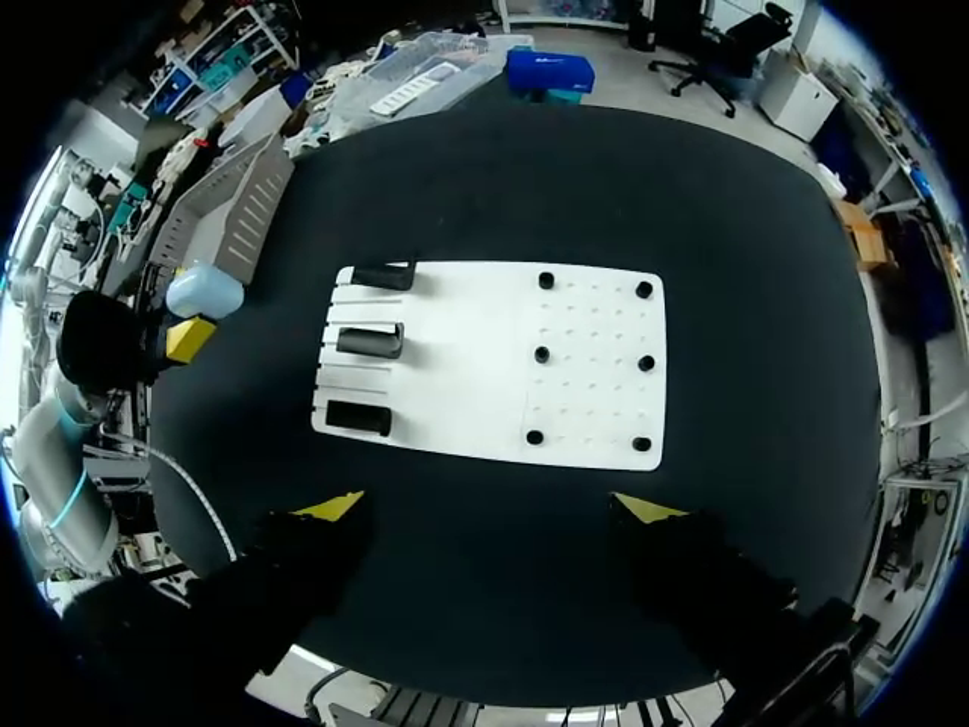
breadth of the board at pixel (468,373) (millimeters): 157
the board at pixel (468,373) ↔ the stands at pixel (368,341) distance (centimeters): 8
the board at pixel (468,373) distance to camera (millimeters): 244
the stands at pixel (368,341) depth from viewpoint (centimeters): 23
